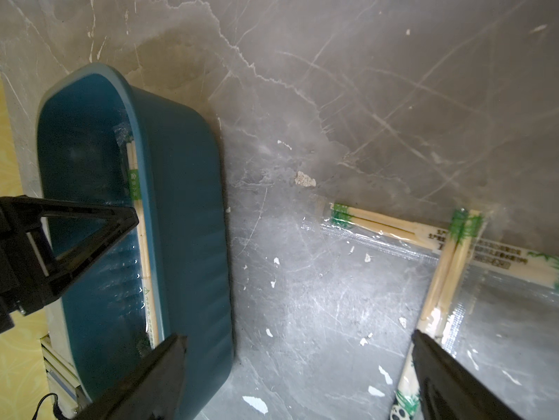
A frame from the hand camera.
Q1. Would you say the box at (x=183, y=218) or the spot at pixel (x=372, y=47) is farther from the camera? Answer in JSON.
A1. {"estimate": "box at (x=183, y=218)"}

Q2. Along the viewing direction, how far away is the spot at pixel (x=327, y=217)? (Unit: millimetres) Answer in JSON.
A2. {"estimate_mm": 144}

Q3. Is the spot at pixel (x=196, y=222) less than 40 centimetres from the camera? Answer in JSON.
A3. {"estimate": true}

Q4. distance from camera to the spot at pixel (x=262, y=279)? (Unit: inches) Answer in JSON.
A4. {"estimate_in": 7}

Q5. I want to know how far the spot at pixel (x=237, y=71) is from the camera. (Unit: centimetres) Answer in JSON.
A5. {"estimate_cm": 17}

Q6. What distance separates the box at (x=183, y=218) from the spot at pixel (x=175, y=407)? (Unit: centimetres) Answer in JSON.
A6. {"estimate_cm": 9}

